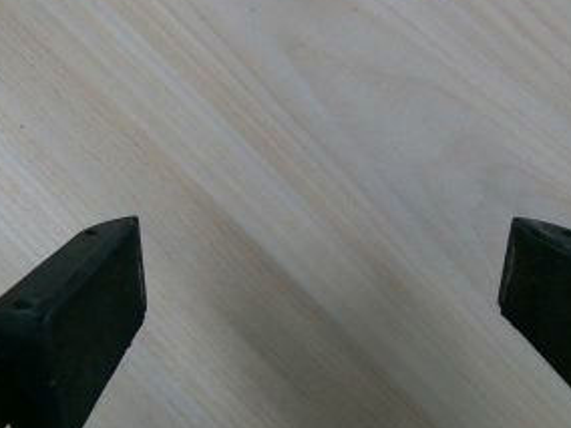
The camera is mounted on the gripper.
**Question:** Let me check the distance from pixel (567, 292) to pixel (85, 51). In m, please.
**Answer:** 0.144 meters.

**Question:** Am I right that pixel (230, 103) is closer to the camera than pixel (567, 292), or not? True or false?
**Answer:** False.

**Question:** How far away does pixel (226, 157) sit from the point where this was shot in m?
**Answer:** 0.134 meters.

**Question:** What's the distance from my viewpoint to pixel (39, 260) in m?
**Answer:** 0.130 meters.

